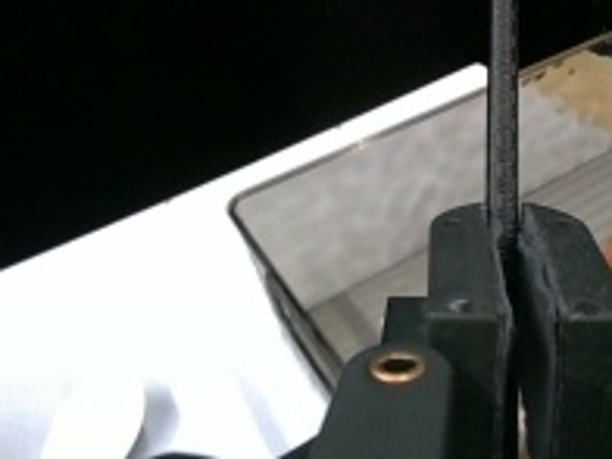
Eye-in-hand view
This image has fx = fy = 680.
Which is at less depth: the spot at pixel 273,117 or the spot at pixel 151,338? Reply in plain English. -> Pretty sure it's the spot at pixel 151,338.
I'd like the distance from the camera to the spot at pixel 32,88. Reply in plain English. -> It's 89.9 centimetres away.
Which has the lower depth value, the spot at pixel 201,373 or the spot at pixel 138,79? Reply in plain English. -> I'd say the spot at pixel 201,373.
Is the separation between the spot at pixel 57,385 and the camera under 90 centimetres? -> Yes.
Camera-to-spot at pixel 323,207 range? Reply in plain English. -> 31.9 centimetres or so.
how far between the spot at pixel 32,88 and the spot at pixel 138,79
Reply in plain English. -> They're about 12.6 centimetres apart.
